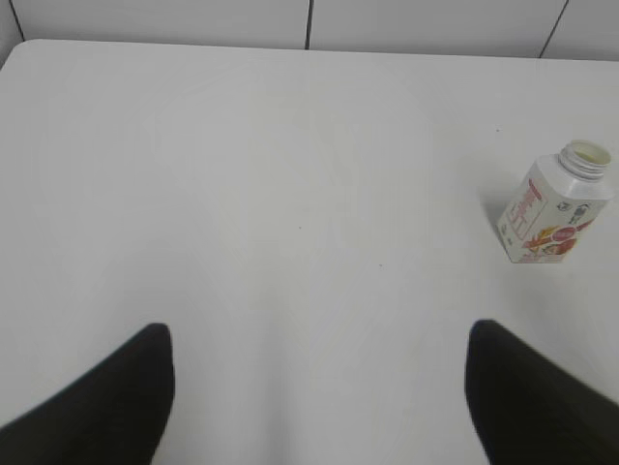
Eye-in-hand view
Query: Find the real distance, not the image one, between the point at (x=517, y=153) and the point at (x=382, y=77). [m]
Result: 0.194
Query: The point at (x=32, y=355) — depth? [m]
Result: 0.336
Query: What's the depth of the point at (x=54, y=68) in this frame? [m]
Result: 0.566
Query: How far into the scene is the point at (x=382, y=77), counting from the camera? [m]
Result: 0.616
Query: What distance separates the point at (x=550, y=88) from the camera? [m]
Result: 0.631
